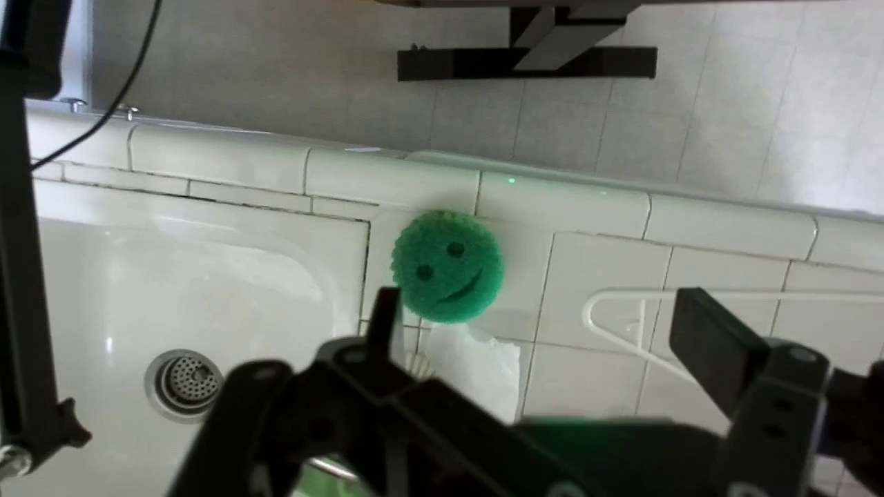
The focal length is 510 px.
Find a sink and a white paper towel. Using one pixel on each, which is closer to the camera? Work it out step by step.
Sink: at (207, 275), depth ~ 66.5 cm
White paper towel: at (476, 369), depth ~ 45.6 cm
Compare the depths: 45.6 < 66.5
Answer: white paper towel
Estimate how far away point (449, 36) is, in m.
1.24
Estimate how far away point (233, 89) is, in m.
1.27
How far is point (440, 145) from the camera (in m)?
1.30
